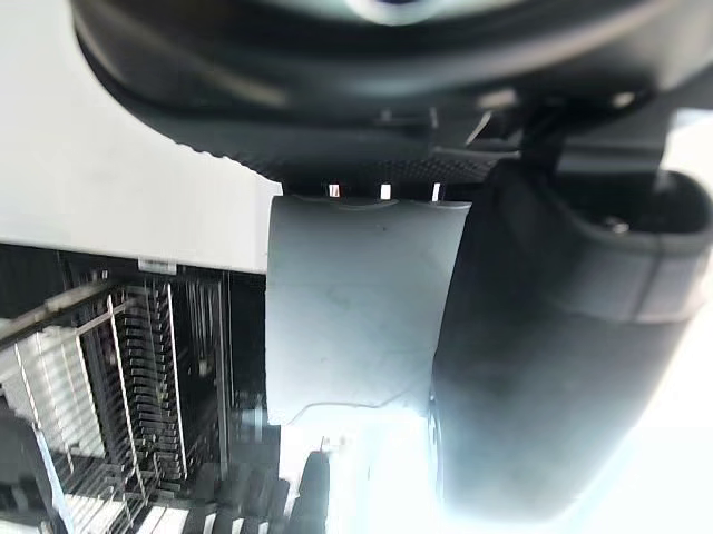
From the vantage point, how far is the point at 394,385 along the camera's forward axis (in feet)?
0.280

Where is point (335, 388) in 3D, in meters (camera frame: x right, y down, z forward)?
(-0.009, 0.027, 0.087)

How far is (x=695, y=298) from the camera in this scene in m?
0.042

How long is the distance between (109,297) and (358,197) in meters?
0.616

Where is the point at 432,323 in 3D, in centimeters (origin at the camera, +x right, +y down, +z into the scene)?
(1.5, 1.0, 8.2)

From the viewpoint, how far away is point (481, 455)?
0.064m

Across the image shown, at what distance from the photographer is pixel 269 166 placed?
0.074m

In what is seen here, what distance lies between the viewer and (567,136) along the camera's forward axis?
1.71 inches

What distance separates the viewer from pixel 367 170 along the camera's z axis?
7.5cm

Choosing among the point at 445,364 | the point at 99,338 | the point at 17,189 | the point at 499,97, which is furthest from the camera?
the point at 99,338

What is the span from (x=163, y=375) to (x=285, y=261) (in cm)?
67.8

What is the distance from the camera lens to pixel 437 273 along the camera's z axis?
0.082 m

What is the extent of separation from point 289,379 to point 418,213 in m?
0.056

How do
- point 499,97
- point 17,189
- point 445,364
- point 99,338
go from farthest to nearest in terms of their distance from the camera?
1. point 99,338
2. point 17,189
3. point 445,364
4. point 499,97

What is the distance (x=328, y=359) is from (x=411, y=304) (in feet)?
0.085

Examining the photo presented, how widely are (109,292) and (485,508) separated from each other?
64.1 centimetres

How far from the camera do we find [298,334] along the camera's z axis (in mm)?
85

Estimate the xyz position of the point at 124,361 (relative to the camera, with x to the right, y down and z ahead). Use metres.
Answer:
(-0.455, 0.141, 0.612)

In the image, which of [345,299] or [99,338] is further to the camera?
[99,338]

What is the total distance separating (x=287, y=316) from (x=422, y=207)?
0.046 meters

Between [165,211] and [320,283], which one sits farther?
[165,211]

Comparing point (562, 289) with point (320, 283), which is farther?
point (320, 283)

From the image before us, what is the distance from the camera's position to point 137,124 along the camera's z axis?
0.442m
